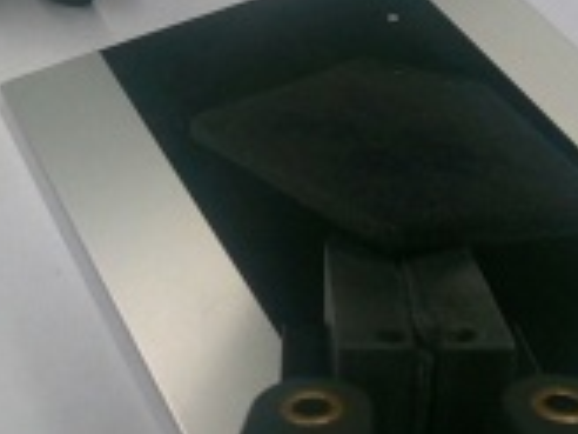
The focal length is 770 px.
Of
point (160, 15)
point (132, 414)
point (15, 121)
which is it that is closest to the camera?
point (132, 414)

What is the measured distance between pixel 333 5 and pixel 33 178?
0.353ft

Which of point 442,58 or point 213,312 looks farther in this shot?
point 442,58

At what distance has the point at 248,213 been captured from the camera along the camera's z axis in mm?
198

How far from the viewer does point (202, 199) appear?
0.654 ft

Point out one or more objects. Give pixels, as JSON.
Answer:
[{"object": "thin black cloth", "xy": [407, 157]}]

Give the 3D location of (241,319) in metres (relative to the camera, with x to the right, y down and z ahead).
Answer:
(-0.011, 0.024, 0.181)

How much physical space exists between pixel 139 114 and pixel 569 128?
0.404 feet

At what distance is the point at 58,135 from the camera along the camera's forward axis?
0.692ft

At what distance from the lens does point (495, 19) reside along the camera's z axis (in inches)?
9.70

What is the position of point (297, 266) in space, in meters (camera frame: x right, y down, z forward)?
(0.002, 0.012, 0.189)

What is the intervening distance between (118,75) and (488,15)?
11.9 cm

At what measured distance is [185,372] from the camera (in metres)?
0.174

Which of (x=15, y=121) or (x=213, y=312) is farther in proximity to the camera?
(x=15, y=121)

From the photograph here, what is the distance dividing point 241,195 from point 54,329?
5.7 centimetres

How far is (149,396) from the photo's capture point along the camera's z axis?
17.0cm

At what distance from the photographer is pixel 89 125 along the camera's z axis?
21.4 centimetres

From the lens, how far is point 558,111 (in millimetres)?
224
